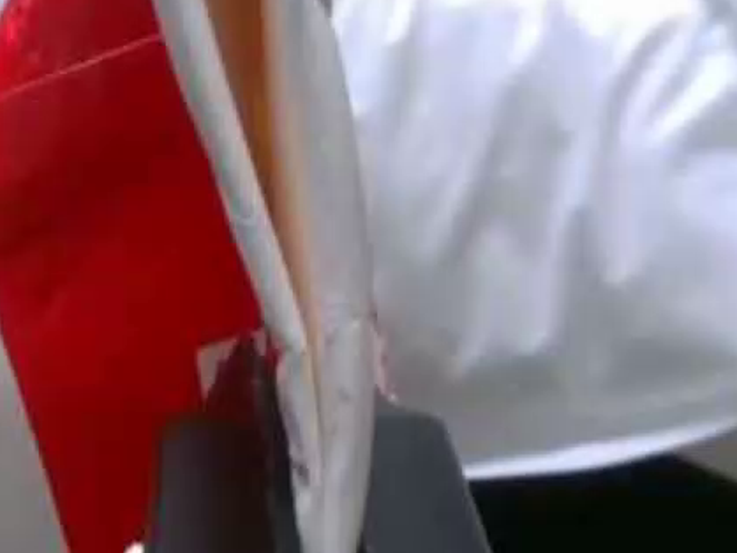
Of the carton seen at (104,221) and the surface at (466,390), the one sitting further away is the surface at (466,390).
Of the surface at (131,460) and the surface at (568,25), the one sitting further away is the surface at (568,25).
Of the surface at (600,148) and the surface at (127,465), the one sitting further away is the surface at (600,148).
